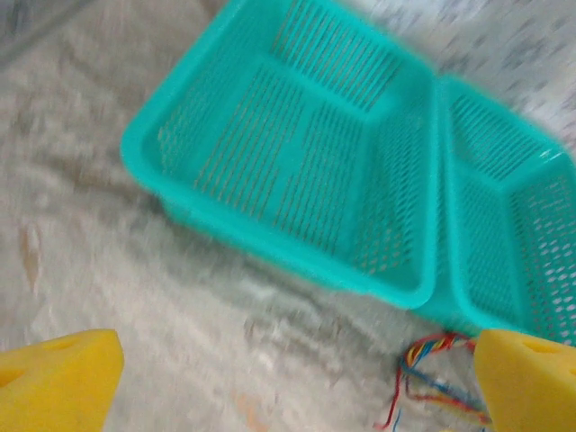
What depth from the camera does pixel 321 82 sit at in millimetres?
497

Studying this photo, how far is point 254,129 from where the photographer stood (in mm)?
420

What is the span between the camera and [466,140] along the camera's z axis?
54.6 centimetres

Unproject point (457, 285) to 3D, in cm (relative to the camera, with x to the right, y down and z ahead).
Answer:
(14.2, 5.9, 30.2)

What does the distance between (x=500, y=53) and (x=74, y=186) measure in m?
0.545

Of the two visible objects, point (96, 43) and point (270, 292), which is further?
point (96, 43)

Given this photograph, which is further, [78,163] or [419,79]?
[419,79]

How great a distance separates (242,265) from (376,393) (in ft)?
0.593

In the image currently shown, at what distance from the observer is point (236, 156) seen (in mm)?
393

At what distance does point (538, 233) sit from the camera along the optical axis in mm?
511

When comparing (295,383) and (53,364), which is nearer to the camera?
(53,364)

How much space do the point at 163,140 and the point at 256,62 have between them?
25.2 cm

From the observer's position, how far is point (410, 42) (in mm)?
498

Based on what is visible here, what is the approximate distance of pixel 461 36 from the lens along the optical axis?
1.560 ft

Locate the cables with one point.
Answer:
(432, 369)

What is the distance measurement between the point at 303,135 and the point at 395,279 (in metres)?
0.225

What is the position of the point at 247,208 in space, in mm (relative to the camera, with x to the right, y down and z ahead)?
(-46, -9, 369)

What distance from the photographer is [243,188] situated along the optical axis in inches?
14.85
